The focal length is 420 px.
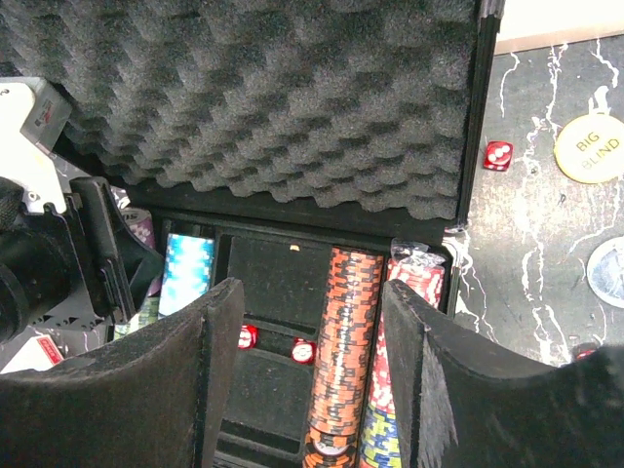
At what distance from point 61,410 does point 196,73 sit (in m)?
0.17

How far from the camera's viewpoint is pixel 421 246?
0.29m

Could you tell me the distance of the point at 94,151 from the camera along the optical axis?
32.9 cm

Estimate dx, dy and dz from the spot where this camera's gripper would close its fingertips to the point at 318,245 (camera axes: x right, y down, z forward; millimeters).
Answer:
(6, -10, 194)

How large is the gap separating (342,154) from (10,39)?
17.2 cm

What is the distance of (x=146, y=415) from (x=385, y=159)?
0.19 m

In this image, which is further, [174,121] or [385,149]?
[174,121]

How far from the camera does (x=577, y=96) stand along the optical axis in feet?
0.97

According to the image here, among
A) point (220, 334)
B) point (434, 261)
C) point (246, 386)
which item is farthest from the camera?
point (246, 386)

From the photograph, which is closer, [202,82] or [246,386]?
[202,82]

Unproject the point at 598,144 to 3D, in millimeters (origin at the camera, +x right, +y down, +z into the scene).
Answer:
(202, -63, 288)

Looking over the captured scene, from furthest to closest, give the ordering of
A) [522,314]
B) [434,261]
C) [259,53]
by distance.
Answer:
[522,314] > [434,261] > [259,53]

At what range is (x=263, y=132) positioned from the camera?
233 millimetres

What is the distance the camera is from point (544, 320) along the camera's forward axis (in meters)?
0.30

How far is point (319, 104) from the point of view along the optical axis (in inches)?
7.43

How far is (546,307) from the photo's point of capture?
11.76 inches

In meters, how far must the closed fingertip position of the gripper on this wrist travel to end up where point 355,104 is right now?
0.09

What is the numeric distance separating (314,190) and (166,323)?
20.7cm

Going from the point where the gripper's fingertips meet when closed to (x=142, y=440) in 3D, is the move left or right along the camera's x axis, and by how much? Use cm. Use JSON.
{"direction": "left", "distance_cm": 2.7}

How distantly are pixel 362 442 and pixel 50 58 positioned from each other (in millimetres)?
305

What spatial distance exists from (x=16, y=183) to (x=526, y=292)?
1.108ft

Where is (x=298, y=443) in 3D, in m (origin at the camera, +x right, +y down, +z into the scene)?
(-0.011, 0.174, 0.349)

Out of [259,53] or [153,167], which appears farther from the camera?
[153,167]

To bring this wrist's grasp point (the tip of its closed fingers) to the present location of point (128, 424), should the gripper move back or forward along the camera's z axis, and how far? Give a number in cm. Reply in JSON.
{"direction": "back", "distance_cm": 8.4}

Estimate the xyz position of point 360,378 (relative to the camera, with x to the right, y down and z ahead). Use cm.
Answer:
(3.5, 10.5, 30.5)

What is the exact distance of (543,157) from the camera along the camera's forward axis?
0.30m

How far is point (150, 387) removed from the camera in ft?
0.24
